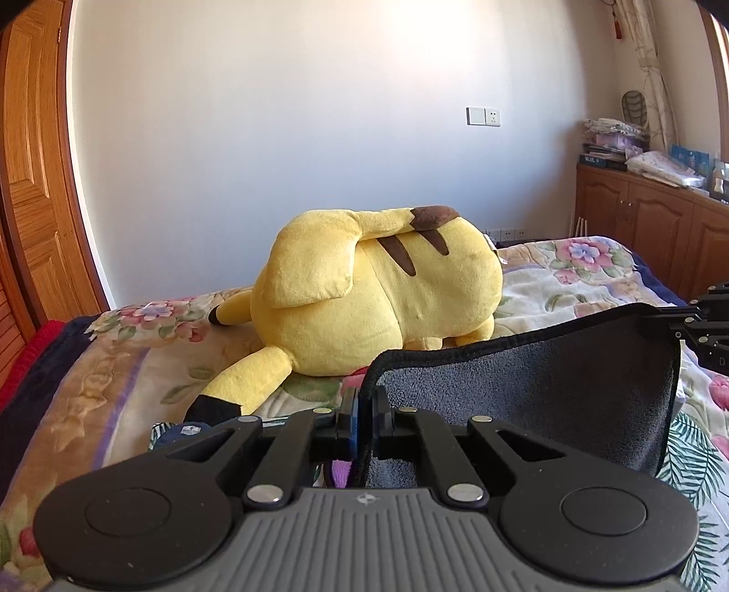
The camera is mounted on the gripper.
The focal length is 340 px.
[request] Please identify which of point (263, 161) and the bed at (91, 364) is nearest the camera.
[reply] bed at (91, 364)
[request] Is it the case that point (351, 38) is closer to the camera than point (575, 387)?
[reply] No.
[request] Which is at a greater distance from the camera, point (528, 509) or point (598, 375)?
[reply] point (598, 375)
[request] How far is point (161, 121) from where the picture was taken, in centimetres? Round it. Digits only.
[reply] 103
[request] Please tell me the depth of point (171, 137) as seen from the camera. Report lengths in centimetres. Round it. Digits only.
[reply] 107
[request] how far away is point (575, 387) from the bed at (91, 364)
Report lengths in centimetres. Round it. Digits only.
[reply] 65
